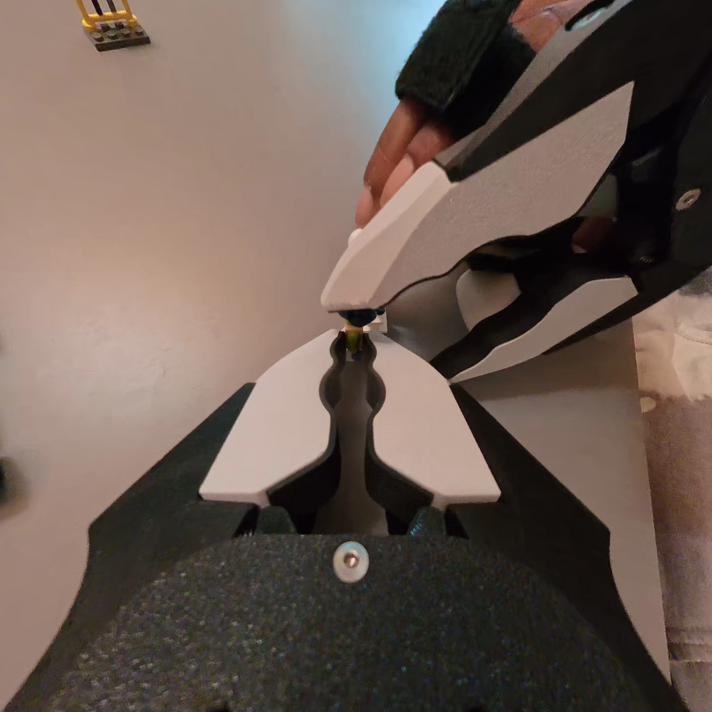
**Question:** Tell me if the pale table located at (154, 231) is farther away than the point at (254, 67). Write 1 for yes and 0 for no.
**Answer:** 0

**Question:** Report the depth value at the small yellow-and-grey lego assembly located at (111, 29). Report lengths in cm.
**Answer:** 18.6 cm from the camera.

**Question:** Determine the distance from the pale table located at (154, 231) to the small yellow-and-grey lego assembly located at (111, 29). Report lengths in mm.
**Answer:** Roughly 149 mm in a straight line.

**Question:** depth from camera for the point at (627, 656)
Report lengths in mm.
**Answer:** Its depth is about 43 mm.

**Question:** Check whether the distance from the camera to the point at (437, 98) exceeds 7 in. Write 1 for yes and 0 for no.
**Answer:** 0

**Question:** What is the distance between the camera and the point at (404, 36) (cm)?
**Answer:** It's 25.9 cm away.

